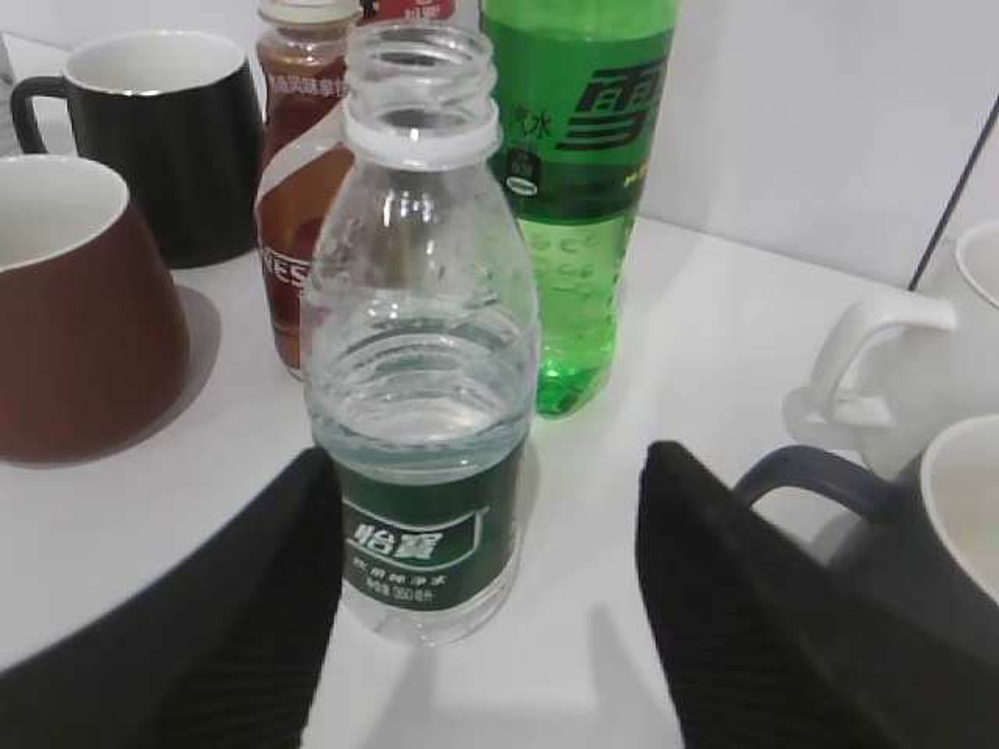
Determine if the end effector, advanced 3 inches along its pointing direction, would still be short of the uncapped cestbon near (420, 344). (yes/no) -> No.
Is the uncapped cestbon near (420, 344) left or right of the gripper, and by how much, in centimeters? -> I'd say 1.4 centimeters to the left.
